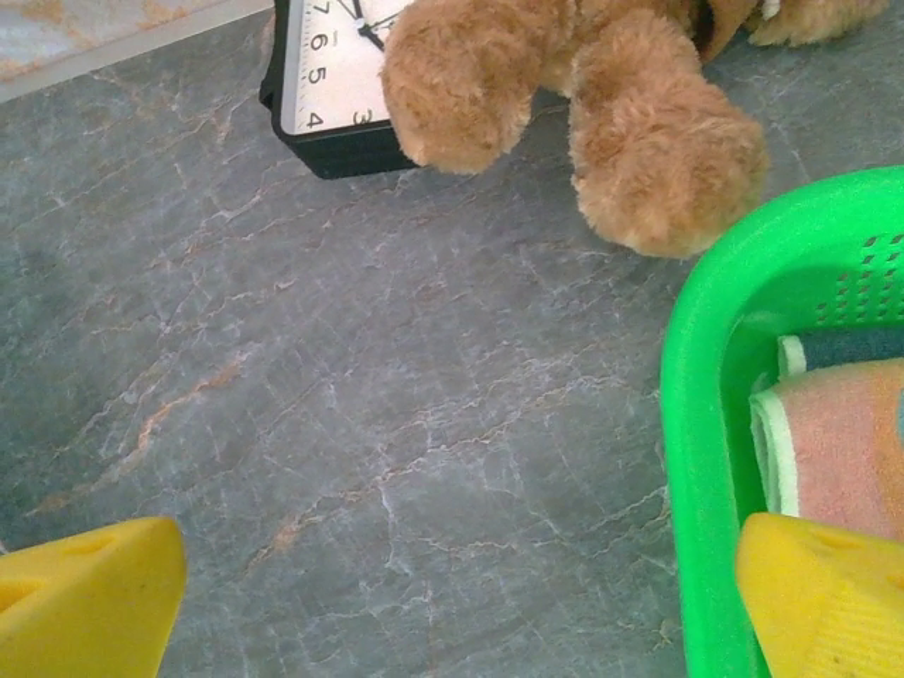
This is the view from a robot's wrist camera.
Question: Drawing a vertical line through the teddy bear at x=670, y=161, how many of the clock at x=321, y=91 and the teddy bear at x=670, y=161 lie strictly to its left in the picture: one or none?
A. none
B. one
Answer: B

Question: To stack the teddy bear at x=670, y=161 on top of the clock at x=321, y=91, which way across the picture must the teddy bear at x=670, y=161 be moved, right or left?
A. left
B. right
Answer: A

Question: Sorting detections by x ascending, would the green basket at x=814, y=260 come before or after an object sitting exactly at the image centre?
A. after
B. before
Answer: A

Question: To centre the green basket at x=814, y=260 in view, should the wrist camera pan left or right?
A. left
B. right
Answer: B

